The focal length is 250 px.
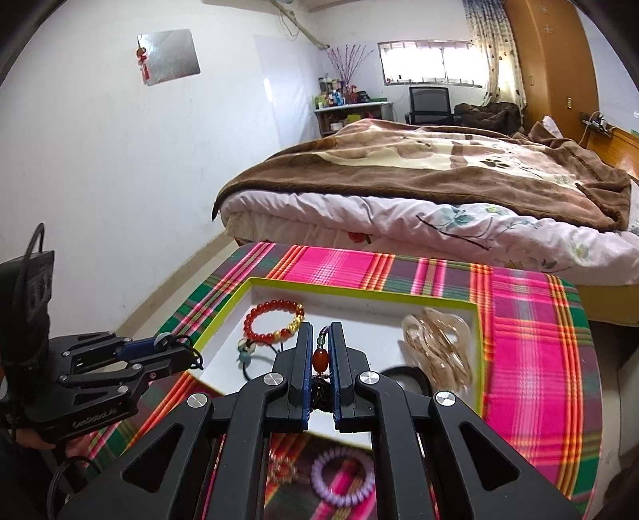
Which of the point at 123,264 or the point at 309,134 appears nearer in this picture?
the point at 123,264

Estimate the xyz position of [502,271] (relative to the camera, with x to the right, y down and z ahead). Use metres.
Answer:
(0.256, 0.004, 0.270)

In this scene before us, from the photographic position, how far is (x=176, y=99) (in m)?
1.01

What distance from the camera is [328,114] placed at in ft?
7.46

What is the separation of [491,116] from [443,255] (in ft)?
6.80

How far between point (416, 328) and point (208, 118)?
5.431 ft

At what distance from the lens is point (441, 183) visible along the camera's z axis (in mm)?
636

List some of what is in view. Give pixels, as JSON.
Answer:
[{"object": "dark beaded bracelet", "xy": [320, 360]}]

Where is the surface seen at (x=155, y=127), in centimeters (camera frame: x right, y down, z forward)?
(-89.3, -77.6, 96.5)

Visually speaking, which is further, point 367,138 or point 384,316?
point 367,138

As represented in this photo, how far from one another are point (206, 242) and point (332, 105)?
75.91 inches

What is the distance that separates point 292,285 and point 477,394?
0.23 meters

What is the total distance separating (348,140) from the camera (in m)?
1.02

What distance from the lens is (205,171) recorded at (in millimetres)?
1350

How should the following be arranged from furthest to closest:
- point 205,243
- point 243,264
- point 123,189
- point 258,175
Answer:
point 205,243
point 123,189
point 258,175
point 243,264

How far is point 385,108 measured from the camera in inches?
79.68

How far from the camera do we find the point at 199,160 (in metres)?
1.29

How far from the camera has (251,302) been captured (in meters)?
0.32
